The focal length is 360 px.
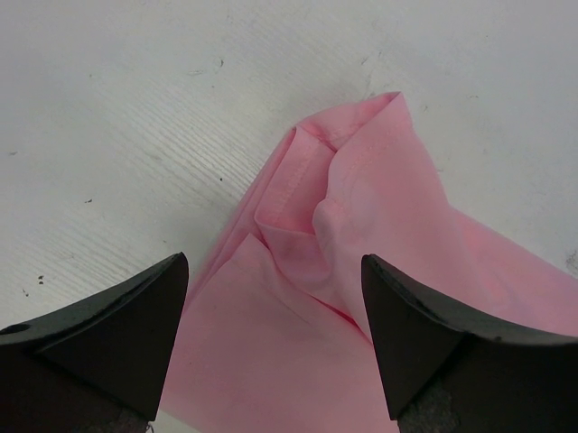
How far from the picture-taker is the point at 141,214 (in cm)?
20.5

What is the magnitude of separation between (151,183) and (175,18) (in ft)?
0.317

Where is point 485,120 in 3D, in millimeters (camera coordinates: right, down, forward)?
(137, -69, 242)

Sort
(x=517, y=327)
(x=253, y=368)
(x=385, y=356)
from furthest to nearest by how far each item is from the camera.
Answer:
(x=253, y=368)
(x=385, y=356)
(x=517, y=327)

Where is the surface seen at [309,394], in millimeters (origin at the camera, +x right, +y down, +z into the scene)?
(14, 112, 228)

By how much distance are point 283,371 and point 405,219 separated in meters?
0.124

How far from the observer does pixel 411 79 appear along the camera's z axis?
23.1 centimetres

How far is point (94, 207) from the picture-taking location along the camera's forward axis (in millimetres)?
200

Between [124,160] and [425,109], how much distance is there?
192 mm

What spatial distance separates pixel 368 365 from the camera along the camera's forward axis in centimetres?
23.3

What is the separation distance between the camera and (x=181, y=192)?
0.208 meters

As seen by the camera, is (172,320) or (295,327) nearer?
(172,320)

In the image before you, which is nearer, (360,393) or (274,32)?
(274,32)

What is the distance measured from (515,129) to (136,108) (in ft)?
0.822

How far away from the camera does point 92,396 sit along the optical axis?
0.077 m

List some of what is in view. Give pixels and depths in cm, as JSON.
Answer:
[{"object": "pink fabric", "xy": [379, 208], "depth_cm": 22.4}]

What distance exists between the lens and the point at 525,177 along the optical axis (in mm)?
250

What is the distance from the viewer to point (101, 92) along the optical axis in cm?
19.8
